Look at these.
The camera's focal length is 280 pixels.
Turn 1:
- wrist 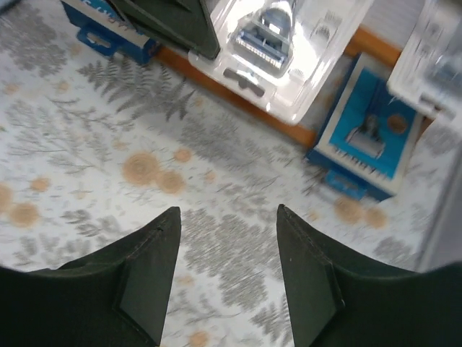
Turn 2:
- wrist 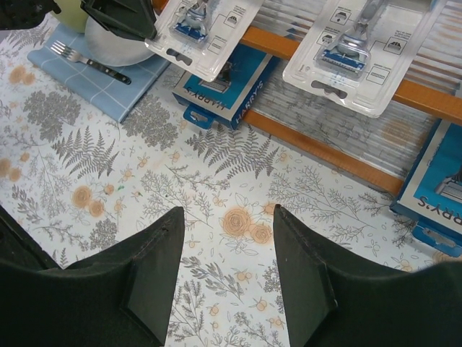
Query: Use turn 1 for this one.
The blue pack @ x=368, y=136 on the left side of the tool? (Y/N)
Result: N.
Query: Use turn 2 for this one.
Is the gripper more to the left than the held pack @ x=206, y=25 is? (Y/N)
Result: N.
